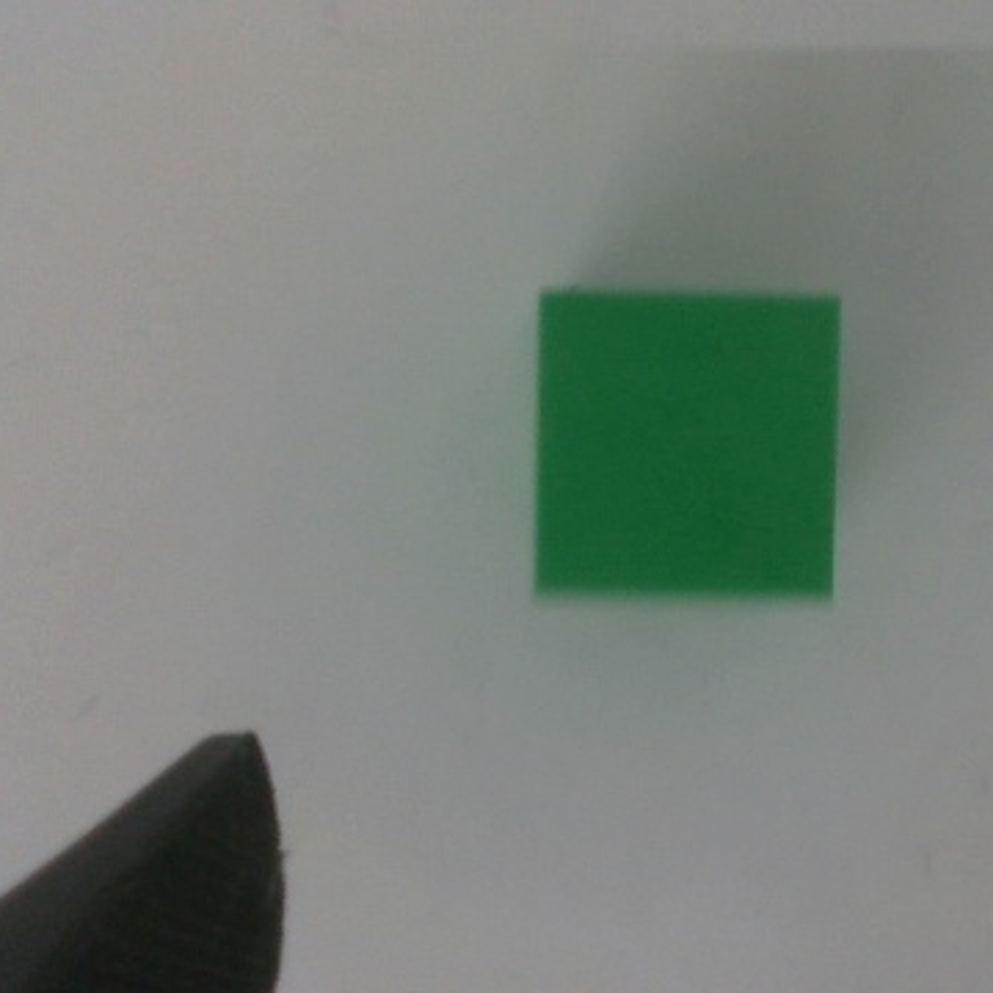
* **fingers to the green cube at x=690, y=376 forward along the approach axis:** 87mm
